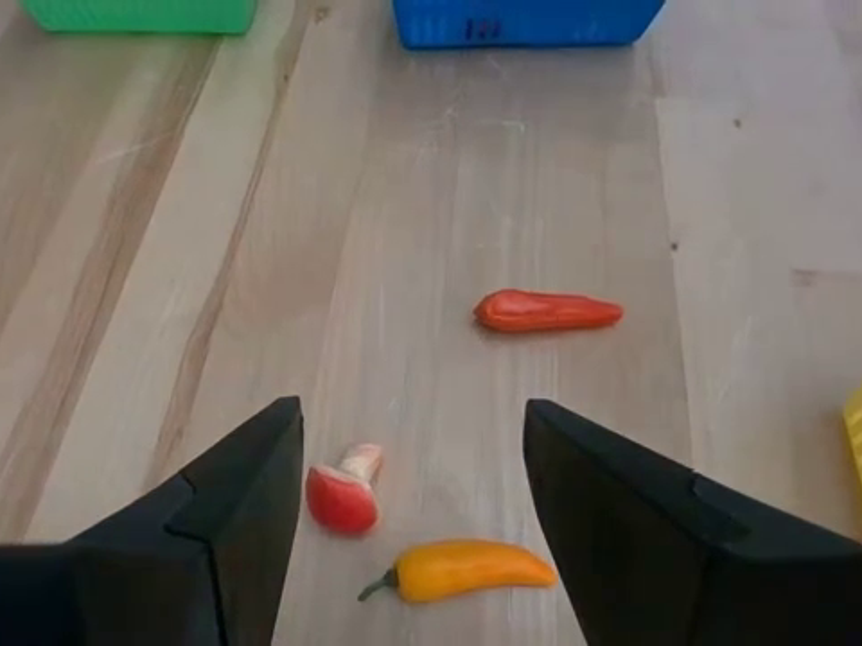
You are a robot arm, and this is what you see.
To approach the red pepper located at 514,311 from the side facing the red-capped mushroom, do I come in from the left or right, in the camera view?
Answer:
Left.
If this image were shown on a transparent display and viewed from its back, is the red pepper located at 514,311 to the left or right of the red-capped mushroom?
Answer:
Left.
If a horizontal line sweeps down the photo from its top edge, which would it touch first, the red pepper located at 514,311 or the red-capped mushroom?
Answer:
The red pepper.
